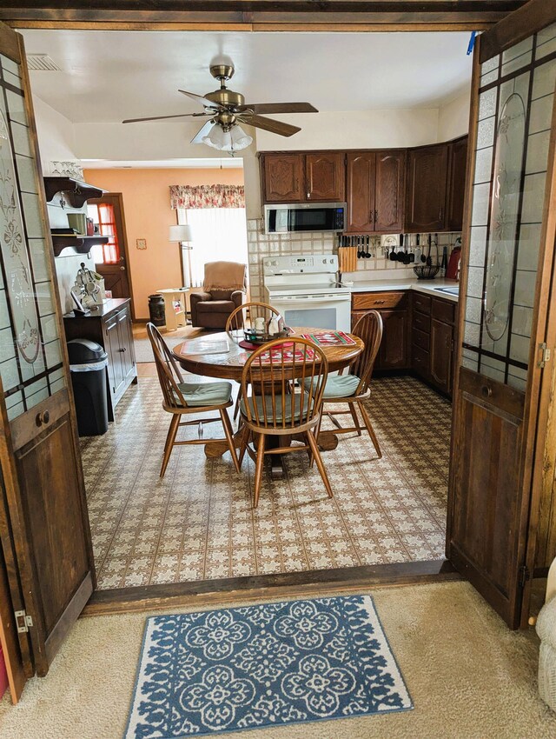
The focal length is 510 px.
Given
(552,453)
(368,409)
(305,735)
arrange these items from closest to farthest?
(305,735)
(552,453)
(368,409)

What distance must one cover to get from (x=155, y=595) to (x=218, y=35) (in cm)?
311

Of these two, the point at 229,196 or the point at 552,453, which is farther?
the point at 229,196

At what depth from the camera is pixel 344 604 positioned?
204cm

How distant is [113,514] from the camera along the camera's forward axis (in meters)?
2.82

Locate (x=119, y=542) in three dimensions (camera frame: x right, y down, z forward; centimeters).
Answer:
(-79, 86, 255)

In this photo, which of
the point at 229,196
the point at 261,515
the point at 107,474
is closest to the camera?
the point at 261,515

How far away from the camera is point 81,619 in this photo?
2.02m

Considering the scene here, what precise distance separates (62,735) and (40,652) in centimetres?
27

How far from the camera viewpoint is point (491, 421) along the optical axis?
1.91 meters

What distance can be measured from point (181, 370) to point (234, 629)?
3.88 m

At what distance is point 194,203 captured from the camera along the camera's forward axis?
28.8 ft

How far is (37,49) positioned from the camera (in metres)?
3.29

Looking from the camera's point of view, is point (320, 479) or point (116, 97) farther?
point (116, 97)

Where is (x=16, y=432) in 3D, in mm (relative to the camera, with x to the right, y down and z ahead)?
(-810, 195, 1592)

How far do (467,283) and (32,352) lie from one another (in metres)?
1.65

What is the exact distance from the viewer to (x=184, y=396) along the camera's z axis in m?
3.24

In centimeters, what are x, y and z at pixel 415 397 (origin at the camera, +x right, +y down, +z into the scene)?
(126, 26, 468)

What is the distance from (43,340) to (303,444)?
2.11m

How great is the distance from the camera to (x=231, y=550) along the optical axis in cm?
244

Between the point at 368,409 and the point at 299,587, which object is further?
the point at 368,409

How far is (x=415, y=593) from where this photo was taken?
2098 mm

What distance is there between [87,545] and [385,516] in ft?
4.84
